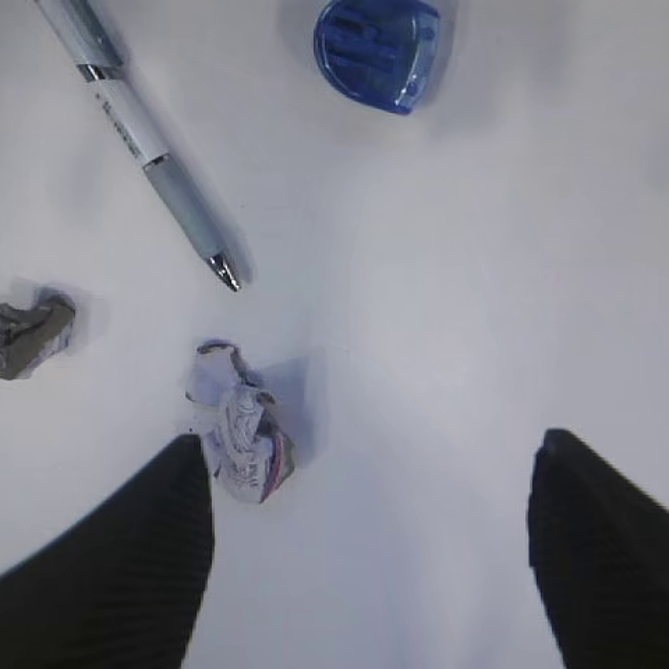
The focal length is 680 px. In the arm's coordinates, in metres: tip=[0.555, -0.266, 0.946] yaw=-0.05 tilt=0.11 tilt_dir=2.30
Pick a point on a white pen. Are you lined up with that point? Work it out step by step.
White pen: at (74, 21)
Spot straight below the gripper: (388, 239)
Gap right in the image ≈ -0.109 m
Gap up in the image ≈ 0.077 m
Image right, in the arm's axes = (cos(yaw), sin(yaw)) = (cos(-0.05), sin(-0.05)) = (0.999, -0.050)
Image up, in the arm's axes = (-sin(yaw), cos(yaw)) = (0.050, 0.999)
Move = gap right · image right + gap up · image up = -0.109 · (0.999, -0.050) + 0.077 · (0.050, 0.999) = (-0.105, 0.082) m
New position = tip + move = (0.555, -0.266) + (-0.105, 0.082) = (0.450, -0.184) m
Distance to move = √((-0.105)² + 0.082²) = 0.133 m
Lined up (within 0.02 m)? 0.133 ≥ 0.02, so no
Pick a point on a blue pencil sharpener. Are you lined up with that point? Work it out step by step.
Blue pencil sharpener: at (375, 45)
Spot straight below the gripper: (388, 239)
Gap right in the image ≈ -0.004 m
Gap up in the image ≈ 0.069 m
Image right, in the arm's axes = (cos(yaw), sin(yaw)) = (cos(-0.05), sin(-0.05)) = (0.999, -0.050)
Image up, in the arm's axes = (-sin(yaw), cos(yaw)) = (0.050, 0.999)
Move = gap right · image right + gap up · image up = -0.004 · (0.999, -0.050) + 0.069 · (0.050, 0.999) = (-0.001, 0.069) m
New position = tip + move = (0.555, -0.266) + (-0.001, 0.069) = (0.554, -0.197) m
Distance to move = √((-0.001)² + 0.069²) = 0.069 m
Lined up (within 0.02 m)? 0.069 ≥ 0.02, so no
